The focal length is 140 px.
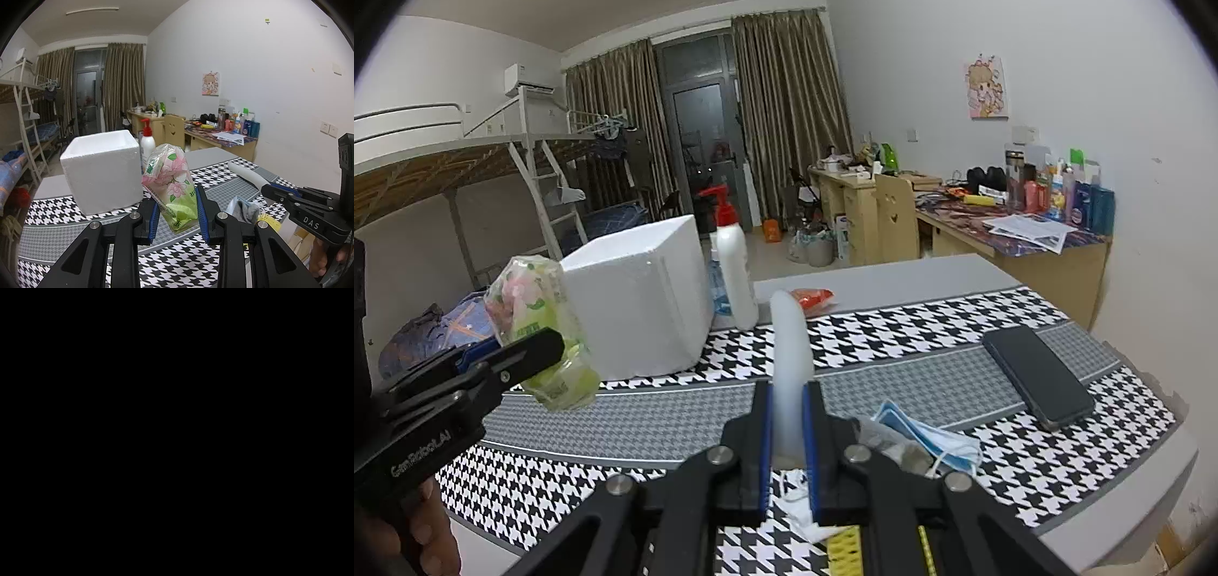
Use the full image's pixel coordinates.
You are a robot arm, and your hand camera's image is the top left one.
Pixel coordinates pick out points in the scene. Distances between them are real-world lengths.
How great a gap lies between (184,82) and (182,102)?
34.0 cm

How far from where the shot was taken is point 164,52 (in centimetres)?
233.5

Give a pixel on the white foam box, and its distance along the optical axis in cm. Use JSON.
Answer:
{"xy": [102, 168], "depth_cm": 24.8}

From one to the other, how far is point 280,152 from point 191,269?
1.226 m

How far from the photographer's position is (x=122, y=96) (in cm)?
330.4

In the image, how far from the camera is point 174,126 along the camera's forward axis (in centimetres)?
131.1

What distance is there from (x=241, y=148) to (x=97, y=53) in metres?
4.189

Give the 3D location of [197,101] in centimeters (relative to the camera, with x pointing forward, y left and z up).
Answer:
(182.7, -28.2, 74.7)

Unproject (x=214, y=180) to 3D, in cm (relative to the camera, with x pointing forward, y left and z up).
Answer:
(46.4, -12.9, -9.2)

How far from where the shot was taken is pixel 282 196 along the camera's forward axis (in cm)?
13.0

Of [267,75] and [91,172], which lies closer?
[91,172]

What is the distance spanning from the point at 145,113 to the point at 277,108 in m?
2.294

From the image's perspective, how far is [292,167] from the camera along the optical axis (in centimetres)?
88.4

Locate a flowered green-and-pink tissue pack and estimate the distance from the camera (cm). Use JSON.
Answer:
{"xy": [174, 186], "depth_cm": 10.3}

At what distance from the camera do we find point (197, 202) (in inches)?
3.95

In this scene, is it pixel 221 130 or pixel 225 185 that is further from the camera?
pixel 221 130

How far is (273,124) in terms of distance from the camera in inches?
39.28

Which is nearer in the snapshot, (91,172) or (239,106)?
(91,172)

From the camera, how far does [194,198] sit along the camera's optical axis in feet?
0.343
